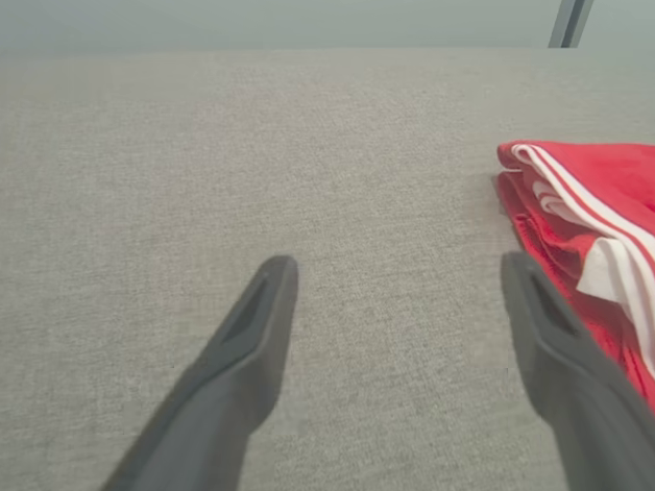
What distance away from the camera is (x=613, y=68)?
43.4 cm

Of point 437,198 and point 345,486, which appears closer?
point 345,486

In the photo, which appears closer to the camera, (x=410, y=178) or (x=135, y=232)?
(x=135, y=232)

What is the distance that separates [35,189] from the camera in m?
0.261

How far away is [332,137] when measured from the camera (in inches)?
11.93

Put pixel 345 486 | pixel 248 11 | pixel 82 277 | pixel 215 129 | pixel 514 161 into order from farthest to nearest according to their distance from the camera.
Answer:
pixel 248 11 → pixel 215 129 → pixel 514 161 → pixel 82 277 → pixel 345 486

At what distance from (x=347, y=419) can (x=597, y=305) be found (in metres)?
0.111

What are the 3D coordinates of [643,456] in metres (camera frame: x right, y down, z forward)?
(0.038, 0.026, 0.060)

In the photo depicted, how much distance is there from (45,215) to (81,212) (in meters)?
0.015

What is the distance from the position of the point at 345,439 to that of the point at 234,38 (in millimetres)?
644

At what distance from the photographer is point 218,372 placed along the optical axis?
3.17 inches

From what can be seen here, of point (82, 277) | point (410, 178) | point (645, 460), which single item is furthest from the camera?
point (410, 178)

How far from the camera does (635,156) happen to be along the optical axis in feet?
0.808

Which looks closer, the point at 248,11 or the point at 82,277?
the point at 82,277

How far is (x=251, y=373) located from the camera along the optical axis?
8.3cm

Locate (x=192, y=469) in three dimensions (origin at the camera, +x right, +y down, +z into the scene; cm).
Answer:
(-1.6, 2.7, 6.9)

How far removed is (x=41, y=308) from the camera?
0.693ft

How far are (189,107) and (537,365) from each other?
0.293 metres

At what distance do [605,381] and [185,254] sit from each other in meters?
0.189

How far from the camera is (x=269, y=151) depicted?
28.9cm

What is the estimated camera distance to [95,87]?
1.151ft

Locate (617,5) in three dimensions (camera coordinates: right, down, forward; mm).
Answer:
(482, -400, 772)

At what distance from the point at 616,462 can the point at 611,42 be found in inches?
37.99
